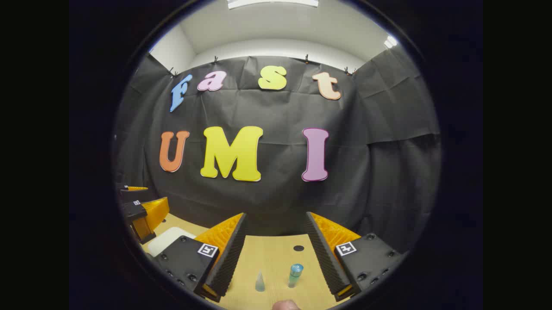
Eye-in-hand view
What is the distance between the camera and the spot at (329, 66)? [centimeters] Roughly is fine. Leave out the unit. 89
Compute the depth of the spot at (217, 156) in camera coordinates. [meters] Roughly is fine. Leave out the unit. 0.78
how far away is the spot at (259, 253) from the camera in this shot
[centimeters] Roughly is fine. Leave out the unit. 57
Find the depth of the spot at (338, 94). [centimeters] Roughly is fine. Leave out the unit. 86
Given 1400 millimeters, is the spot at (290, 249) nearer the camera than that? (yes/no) yes
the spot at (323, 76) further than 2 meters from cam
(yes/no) no
